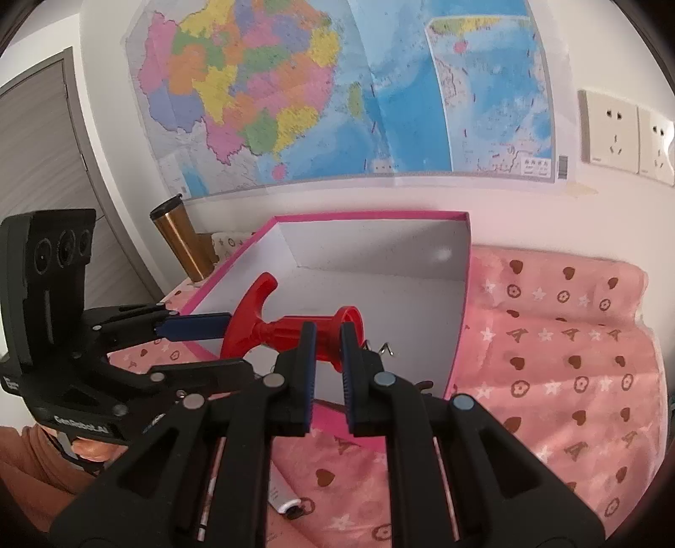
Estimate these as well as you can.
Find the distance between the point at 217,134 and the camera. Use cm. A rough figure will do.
43 centimetres

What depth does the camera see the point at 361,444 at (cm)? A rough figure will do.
19 centimetres

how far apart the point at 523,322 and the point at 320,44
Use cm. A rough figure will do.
42 centimetres

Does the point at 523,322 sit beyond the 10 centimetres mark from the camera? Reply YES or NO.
YES

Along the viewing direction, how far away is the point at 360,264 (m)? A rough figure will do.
0.39 metres

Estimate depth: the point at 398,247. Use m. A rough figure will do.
0.33 metres

